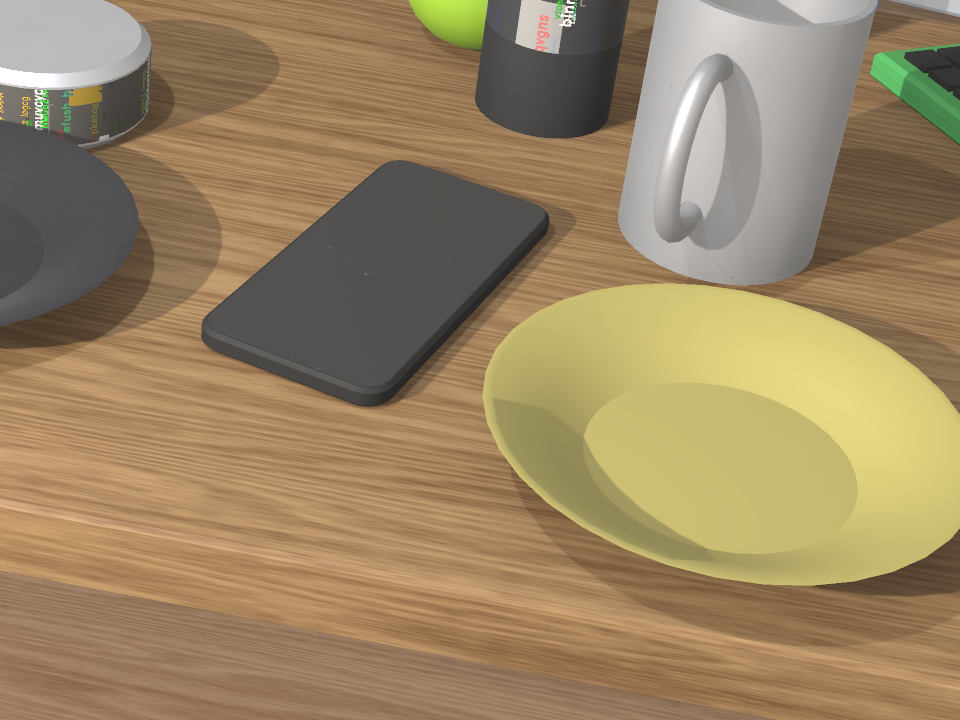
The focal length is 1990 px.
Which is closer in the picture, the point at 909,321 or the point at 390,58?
the point at 909,321

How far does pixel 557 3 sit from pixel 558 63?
2.7 cm

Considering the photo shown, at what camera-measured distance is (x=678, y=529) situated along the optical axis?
25.19 inches

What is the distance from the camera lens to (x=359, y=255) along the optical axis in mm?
745

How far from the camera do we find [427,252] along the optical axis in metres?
0.75

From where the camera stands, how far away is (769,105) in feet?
2.40

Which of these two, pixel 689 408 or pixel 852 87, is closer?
pixel 689 408

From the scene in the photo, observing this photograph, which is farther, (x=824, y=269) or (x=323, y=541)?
(x=824, y=269)

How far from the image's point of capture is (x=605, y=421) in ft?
2.24

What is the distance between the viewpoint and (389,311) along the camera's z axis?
2.350ft

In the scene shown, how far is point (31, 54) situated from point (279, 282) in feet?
0.51

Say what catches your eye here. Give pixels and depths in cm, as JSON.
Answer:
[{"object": "plate", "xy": [728, 433], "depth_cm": 68.7}]

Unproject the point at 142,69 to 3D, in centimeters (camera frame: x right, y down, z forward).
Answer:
(-13.6, -11.7, 80.4)

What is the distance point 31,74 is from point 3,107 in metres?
0.02

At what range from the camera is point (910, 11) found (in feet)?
11.31

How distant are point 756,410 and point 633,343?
0.05 meters

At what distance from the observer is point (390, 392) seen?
2.235 feet

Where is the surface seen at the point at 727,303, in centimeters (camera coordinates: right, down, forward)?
(9.0, -2.1, 72.6)
